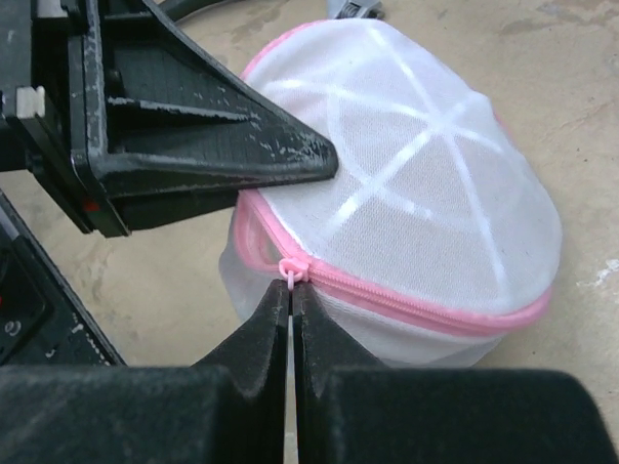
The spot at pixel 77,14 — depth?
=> approximately 13.6cm
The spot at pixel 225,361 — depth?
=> approximately 7.9cm
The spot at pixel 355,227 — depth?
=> approximately 15.1cm
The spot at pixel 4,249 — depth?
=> approximately 43.3cm
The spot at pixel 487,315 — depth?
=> approximately 15.5cm
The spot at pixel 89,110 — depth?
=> approximately 13.0cm
